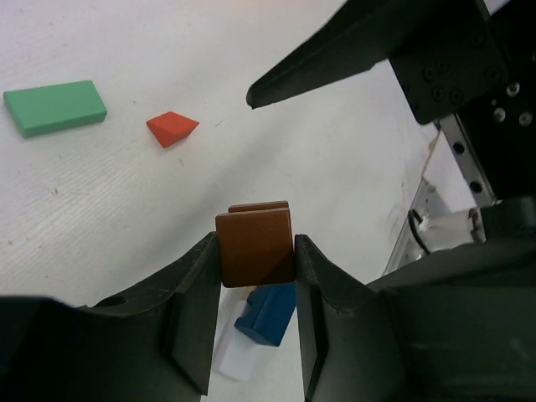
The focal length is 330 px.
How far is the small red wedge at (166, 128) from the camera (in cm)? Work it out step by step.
True size ~ 3.4 cm
Endpoints: (154, 136), (187, 117)
Size in the image = sqrt((187 - 154)**2 + (136 - 117)**2) = 38 px
Depth = focal length * true size / size in the image = 330 * 3.4 / 38 = 29.5 cm
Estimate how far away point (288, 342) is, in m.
0.32
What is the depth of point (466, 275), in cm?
12.8
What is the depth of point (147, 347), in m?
0.06
